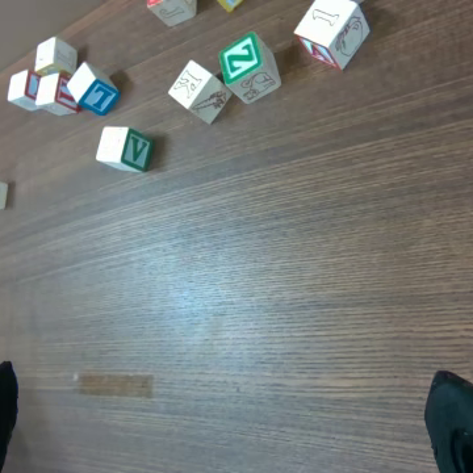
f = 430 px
<question>How much left-right adjustment before the fingers are lined up with the cream airplane cube seen at (197, 91)?</question>
<answer>1.9 cm to the left</answer>
<question>How far does the cream airplane cube seen at (197, 91) lie from the point of view of this shot?</question>
<answer>30.4 cm</answer>
